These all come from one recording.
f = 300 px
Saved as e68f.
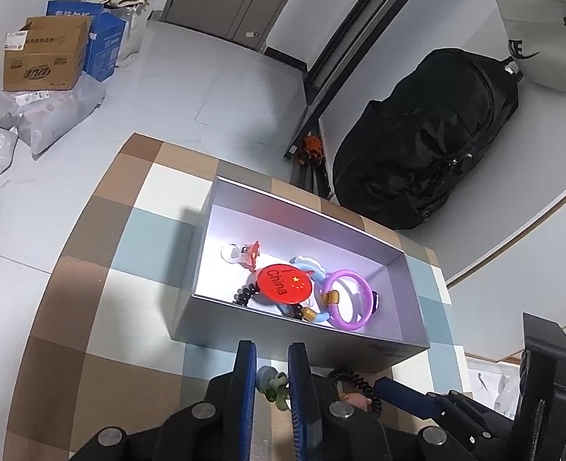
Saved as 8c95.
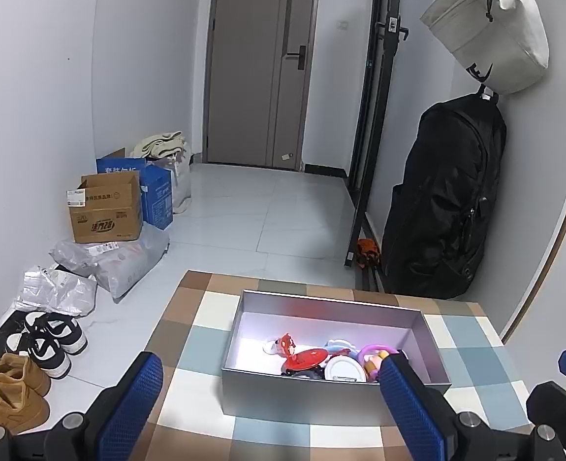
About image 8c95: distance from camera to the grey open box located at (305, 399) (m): 0.198
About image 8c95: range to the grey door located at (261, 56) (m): 2.165
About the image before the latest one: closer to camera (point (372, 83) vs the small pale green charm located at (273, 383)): small pale green charm located at (273, 383)
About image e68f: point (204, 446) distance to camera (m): 0.059
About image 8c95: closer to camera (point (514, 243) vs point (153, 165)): point (514, 243)
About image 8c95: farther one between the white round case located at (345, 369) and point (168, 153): point (168, 153)
